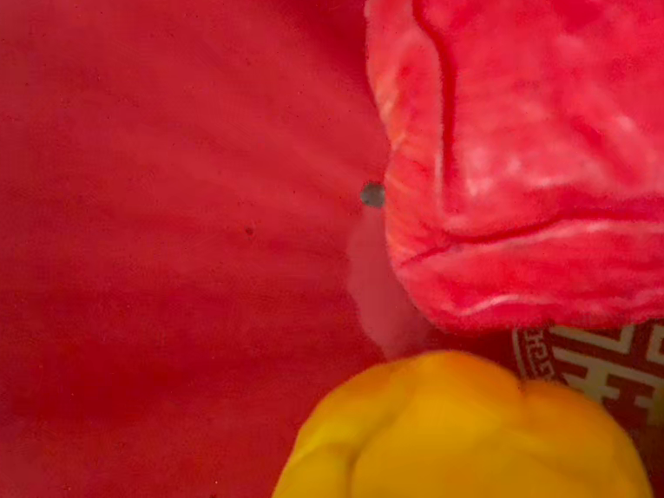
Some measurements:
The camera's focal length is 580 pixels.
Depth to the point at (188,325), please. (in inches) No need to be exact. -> 5
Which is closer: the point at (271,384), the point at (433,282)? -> point at (433,282)
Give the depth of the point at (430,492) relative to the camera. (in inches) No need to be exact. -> 3
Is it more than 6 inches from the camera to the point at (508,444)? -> No
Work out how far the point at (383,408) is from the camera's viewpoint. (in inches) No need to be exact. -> 3
